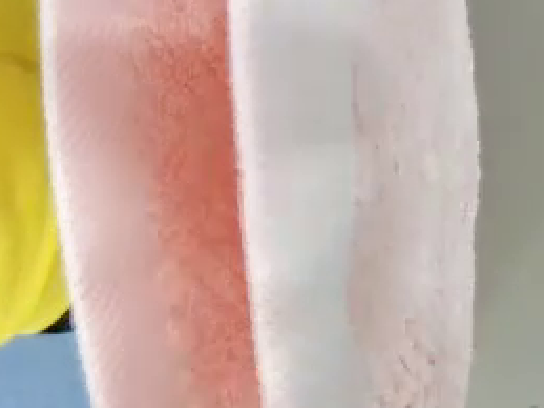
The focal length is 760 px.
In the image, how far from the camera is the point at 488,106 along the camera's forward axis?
45.7cm

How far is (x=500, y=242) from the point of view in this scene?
0.460m

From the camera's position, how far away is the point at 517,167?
453mm

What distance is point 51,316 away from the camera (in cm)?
60.9

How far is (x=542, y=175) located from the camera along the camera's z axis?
448 mm

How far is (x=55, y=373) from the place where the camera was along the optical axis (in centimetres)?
172.5

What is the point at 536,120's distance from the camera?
44.7 cm

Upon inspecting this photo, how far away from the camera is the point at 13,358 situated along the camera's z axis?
1.780 m
